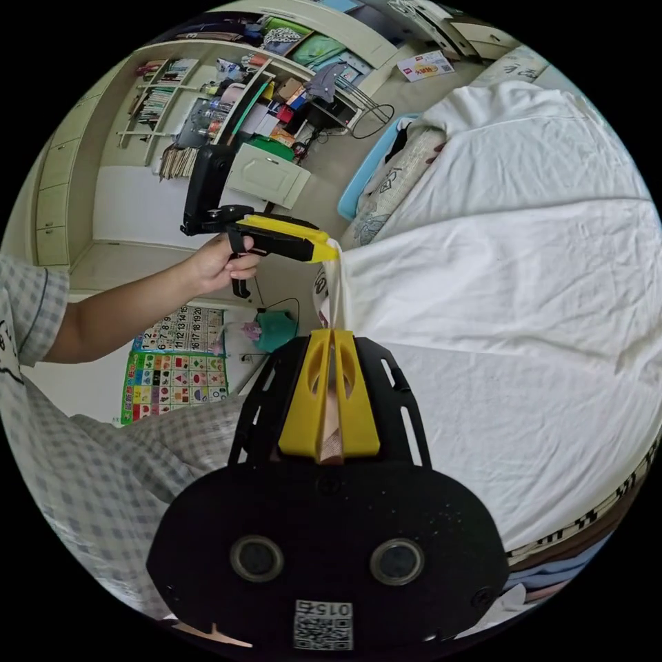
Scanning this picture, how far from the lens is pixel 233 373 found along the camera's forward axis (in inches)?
49.71

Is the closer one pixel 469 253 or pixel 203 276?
pixel 469 253

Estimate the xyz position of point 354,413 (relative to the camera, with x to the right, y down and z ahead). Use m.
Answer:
(0.009, 0.029, 0.071)

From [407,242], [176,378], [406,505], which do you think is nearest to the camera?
[406,505]

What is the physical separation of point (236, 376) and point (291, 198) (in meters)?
1.60

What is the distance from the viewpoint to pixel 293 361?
0.09 m

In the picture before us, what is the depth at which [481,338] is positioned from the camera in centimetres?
14.2

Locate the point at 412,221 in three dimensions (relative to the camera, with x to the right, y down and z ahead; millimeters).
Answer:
(93, -134, 192)

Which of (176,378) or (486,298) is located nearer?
(486,298)

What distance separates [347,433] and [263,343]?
1.31 metres

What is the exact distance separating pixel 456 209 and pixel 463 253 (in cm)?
5.1

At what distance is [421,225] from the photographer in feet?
0.60

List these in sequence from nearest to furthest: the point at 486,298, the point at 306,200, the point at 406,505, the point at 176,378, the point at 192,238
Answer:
the point at 406,505 → the point at 486,298 → the point at 176,378 → the point at 306,200 → the point at 192,238

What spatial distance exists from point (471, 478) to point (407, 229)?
27.7 cm

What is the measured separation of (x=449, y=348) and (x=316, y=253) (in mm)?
158

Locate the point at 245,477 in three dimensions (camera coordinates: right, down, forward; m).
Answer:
(-0.025, 0.041, 0.044)

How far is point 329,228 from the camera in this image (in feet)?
3.75

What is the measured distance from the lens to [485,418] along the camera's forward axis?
133 mm

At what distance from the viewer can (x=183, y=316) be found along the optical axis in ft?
4.32

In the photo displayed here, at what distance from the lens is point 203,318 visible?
141.6 cm

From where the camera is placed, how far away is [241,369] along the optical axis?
1.31 meters

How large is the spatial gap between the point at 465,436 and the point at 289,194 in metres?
1.99

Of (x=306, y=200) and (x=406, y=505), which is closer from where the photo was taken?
(x=406, y=505)
